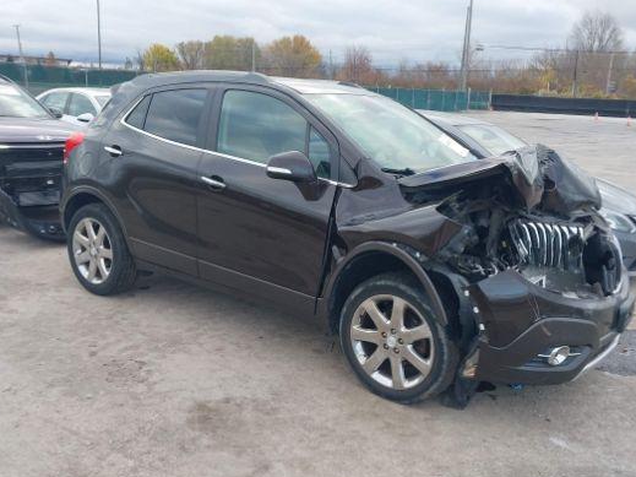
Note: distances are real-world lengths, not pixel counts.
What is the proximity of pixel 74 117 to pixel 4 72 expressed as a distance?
24.9 m

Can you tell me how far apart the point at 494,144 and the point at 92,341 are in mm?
5149

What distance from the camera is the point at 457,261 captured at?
3474 mm

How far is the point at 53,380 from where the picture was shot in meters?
3.98

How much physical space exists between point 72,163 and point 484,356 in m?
3.82

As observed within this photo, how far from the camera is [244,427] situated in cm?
351

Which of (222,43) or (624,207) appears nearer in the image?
(624,207)

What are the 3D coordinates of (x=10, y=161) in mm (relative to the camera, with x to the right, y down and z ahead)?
(-3227, -811, 6941)

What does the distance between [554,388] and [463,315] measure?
1056 millimetres

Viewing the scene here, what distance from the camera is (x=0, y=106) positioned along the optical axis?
326 inches

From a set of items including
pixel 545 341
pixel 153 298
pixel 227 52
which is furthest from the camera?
pixel 227 52

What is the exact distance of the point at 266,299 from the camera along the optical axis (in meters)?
4.31

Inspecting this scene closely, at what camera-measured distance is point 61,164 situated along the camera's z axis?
730 cm

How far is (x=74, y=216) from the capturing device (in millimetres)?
5521

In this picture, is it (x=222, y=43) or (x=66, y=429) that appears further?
(x=222, y=43)

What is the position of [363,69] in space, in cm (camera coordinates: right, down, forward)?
(413, -1538, 5932)

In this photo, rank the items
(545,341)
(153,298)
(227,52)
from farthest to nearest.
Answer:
(227,52) > (153,298) > (545,341)

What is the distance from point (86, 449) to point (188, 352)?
1.19m

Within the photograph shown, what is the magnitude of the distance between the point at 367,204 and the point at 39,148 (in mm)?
4676

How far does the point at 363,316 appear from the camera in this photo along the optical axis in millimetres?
3780

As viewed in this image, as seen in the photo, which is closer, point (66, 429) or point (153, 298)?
point (66, 429)

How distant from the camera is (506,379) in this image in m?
3.42

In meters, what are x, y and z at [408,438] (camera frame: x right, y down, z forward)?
(0.47, 1.04, 3.41)
